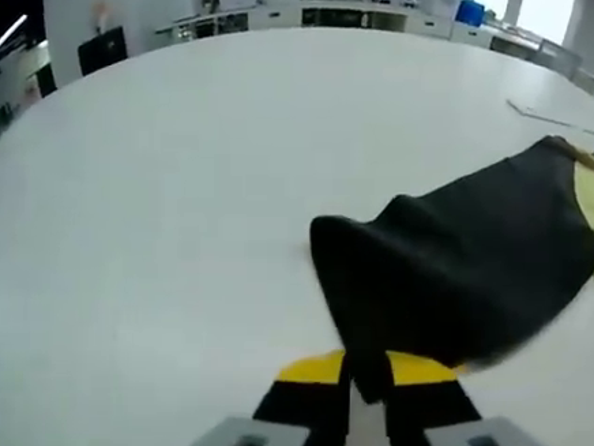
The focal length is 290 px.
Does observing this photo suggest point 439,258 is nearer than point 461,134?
Yes

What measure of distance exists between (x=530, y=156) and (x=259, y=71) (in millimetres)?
401

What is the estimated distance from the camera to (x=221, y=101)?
0.335 metres

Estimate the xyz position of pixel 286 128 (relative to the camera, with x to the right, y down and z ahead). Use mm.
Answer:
(-13, -91, 270)

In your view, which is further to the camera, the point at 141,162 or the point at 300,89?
the point at 300,89

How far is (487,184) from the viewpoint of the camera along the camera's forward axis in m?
0.196

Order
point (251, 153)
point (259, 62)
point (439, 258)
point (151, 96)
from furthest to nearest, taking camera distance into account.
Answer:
1. point (259, 62)
2. point (151, 96)
3. point (251, 153)
4. point (439, 258)

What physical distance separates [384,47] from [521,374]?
0.663 meters

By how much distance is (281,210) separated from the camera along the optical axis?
0.630 ft

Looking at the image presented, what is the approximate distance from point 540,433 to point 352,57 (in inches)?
22.29

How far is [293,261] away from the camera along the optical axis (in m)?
0.164

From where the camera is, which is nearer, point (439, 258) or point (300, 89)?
point (439, 258)

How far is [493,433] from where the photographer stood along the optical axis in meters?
0.044

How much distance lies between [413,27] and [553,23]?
4.291 meters

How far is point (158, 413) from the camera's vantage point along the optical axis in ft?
0.351

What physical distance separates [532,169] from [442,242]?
0.165 meters

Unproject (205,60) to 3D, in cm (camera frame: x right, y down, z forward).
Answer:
(-21.2, -33.5, 52.0)

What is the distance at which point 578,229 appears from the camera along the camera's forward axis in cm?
15.0

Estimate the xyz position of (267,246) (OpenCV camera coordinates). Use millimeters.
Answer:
(-18, 14, 172)

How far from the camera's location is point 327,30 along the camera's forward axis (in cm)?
69.5

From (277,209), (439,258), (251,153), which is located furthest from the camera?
(251,153)

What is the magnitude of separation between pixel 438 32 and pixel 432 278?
242.1 centimetres

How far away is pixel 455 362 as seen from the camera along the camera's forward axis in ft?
0.354
